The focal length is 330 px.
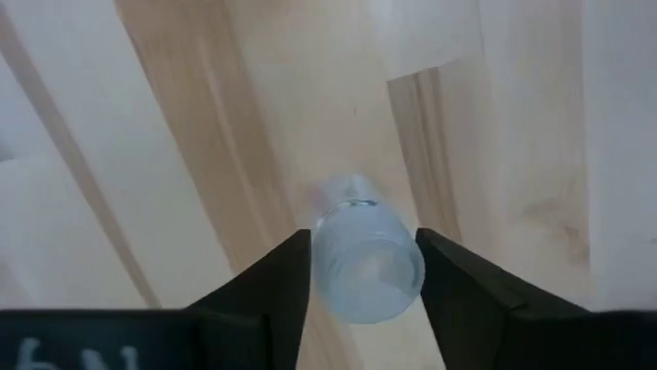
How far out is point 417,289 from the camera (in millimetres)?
92

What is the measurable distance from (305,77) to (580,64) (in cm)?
12.4

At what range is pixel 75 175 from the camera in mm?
133

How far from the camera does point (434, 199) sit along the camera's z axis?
158 mm

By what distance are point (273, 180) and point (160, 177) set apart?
0.153 ft

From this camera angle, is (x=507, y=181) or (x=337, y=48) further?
(x=507, y=181)

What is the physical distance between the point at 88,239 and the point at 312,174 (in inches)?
3.94

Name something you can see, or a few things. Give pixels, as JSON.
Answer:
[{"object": "clear bluish bottle", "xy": [365, 261]}]

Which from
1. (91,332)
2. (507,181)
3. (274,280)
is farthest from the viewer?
(507,181)

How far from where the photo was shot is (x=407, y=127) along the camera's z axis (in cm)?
14.6

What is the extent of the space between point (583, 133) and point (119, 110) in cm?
20.6

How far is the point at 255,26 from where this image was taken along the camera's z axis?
127mm

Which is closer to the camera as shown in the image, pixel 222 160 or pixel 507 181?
pixel 222 160

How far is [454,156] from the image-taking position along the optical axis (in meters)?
0.153

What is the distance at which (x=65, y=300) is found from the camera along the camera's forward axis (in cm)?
14.8

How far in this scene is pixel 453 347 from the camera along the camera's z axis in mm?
79

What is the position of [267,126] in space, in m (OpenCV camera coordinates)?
(-0.026, -0.025, 0.138)

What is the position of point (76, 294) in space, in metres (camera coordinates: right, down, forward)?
(-0.114, 0.048, 0.148)
